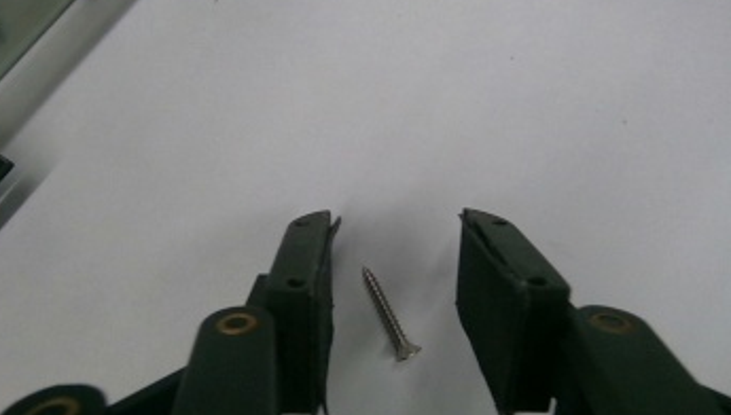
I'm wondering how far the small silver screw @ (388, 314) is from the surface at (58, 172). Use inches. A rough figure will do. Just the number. 4
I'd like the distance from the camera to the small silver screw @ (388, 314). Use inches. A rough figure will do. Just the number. 5
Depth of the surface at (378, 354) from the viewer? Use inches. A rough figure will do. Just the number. 5
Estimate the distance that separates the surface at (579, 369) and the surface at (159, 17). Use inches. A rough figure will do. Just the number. 5
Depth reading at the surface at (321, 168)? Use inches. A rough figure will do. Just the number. 5
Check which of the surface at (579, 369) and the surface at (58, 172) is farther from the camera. surface at (58, 172)
